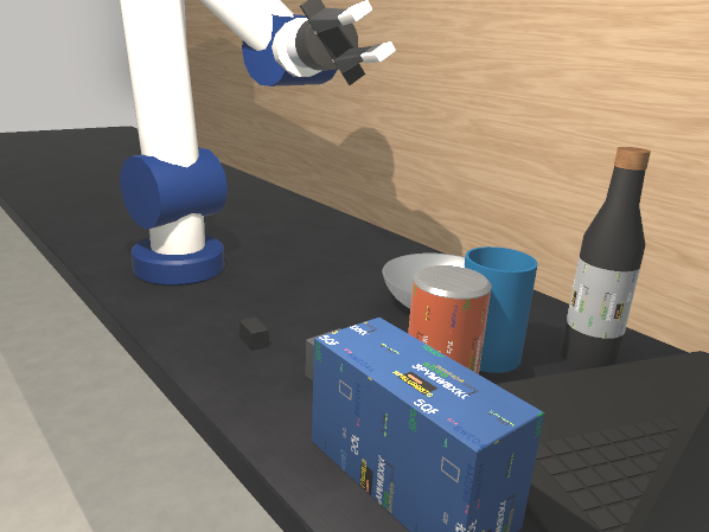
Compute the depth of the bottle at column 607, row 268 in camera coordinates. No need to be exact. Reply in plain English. That's 59 cm.
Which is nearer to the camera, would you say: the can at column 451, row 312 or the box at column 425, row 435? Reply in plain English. The box is nearer the lens.
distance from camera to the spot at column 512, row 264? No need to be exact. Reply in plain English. The spot at column 512, row 264 sits about 64 cm away.
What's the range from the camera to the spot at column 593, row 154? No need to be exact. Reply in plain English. 94 cm or so.
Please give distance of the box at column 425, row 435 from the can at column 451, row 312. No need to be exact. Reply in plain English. Best guess: 17 cm.
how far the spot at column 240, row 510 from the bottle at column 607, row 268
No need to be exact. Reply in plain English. Best guess: 127 cm.
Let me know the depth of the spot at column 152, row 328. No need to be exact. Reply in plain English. Roughly 67 cm.
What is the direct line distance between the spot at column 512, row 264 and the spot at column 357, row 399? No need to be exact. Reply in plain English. It comes to 28 cm.
